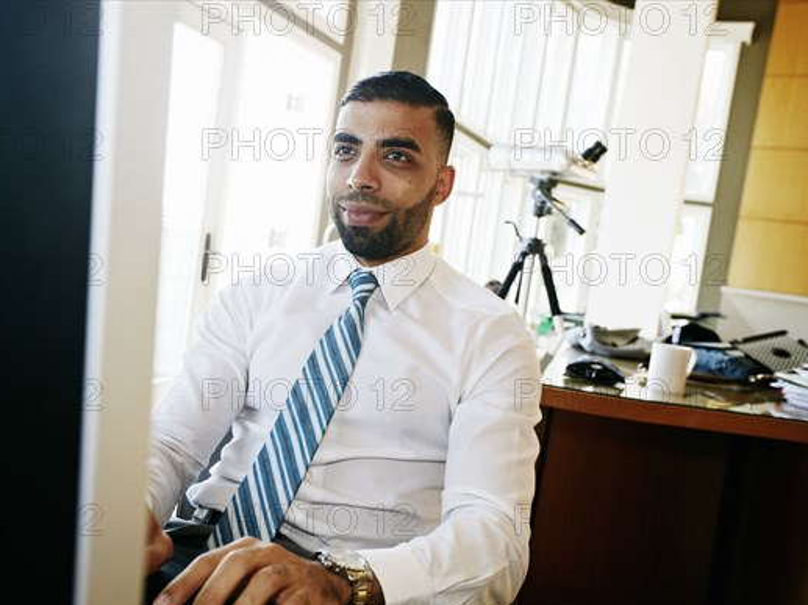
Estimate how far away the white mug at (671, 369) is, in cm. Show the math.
Endpoints: (675, 344), (666, 395)
Real size ≈ 12.5 cm
Apparent size = √((675 − 666)² + (395 − 344)²) = 52 px
Focal length ≈ 790 px
Depth = focal length × real size / apparent size = 790 × 12.5 / 52 = 189.9 cm
